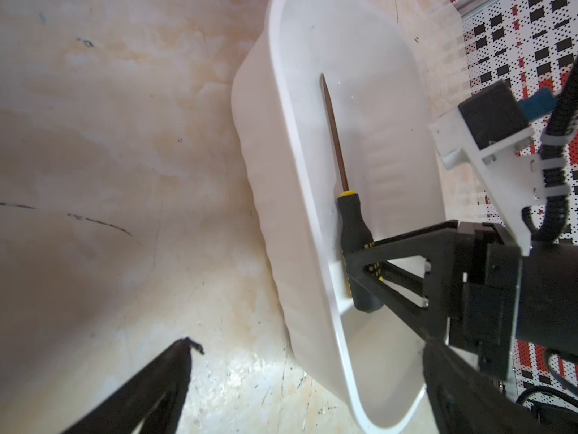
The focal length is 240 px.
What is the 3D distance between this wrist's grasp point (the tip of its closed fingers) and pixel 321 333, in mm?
34

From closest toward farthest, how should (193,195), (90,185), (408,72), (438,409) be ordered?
(438,409)
(90,185)
(193,195)
(408,72)

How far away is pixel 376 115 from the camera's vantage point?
0.731 ft

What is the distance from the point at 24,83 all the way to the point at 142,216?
0.210ft

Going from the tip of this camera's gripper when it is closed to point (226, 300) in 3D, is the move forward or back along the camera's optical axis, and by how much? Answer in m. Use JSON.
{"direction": "forward", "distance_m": 0.050}

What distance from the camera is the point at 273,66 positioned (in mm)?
105

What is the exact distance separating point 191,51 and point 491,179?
0.603 feet

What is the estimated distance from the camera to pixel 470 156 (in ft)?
0.437

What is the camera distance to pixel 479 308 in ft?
0.366

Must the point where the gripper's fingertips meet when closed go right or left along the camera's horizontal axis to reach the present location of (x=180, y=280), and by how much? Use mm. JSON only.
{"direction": "left", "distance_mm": 63}

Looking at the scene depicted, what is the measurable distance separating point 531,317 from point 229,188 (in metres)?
0.173

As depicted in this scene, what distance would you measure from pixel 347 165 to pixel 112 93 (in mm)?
173

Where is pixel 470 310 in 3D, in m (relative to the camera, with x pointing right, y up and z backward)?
(0.089, -0.043, -0.114)

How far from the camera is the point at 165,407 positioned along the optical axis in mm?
85

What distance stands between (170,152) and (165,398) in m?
0.104

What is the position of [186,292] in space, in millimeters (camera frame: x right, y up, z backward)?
(-54, -38, -133)

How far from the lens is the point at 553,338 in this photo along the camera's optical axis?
108mm

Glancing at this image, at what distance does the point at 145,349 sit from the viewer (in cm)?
12.0

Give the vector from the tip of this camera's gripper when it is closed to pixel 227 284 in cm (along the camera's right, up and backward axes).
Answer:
(-4.2, 1.2, -5.1)

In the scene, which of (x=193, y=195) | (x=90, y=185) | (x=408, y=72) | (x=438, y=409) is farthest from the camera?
(x=408, y=72)

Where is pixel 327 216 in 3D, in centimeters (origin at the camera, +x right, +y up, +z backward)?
(3.3, 0.0, -20.3)

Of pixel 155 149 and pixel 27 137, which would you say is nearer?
pixel 27 137

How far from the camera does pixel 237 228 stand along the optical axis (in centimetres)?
15.4

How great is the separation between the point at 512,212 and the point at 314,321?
0.391 feet

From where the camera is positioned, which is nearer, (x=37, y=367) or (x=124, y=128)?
(x=37, y=367)

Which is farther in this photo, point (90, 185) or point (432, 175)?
point (432, 175)

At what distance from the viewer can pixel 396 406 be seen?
5.97 inches
